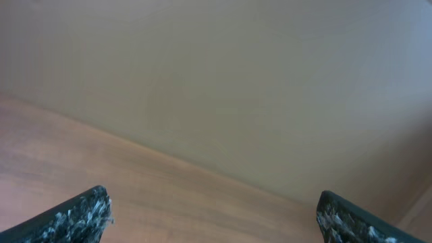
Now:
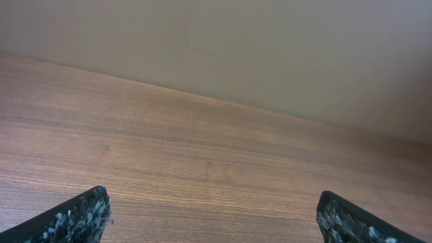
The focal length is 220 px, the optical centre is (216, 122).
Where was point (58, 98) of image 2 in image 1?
[33, 146]
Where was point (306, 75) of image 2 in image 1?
[271, 153]
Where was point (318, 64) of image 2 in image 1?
[283, 145]
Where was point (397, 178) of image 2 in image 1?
out of view
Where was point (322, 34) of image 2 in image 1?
[287, 121]
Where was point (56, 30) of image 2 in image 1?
[50, 78]
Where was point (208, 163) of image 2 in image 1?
[170, 233]
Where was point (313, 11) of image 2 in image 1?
[281, 103]
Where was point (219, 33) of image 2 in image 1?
[200, 106]
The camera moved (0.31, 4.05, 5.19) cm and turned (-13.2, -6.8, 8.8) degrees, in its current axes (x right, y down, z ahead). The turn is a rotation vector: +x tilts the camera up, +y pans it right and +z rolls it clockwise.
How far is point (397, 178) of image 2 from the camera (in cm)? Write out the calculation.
Match in image 1: out of view, so can't triangulate
Depth by eye ~ 53.0 cm
